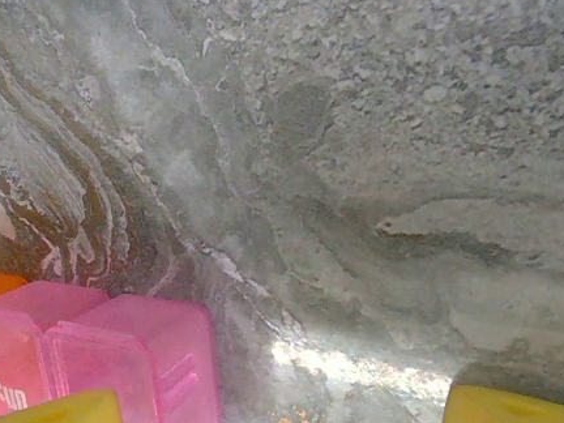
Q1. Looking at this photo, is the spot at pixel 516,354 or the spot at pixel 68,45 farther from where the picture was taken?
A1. the spot at pixel 68,45

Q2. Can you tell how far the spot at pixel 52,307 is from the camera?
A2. 0.107 m

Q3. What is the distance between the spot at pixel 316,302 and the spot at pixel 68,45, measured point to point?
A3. 0.077 m

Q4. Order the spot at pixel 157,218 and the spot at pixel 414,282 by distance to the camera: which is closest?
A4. the spot at pixel 414,282

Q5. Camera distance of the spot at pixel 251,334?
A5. 0.108 m

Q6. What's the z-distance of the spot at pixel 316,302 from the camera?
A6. 0.099 m

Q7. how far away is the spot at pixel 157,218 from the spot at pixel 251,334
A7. 0.032 m

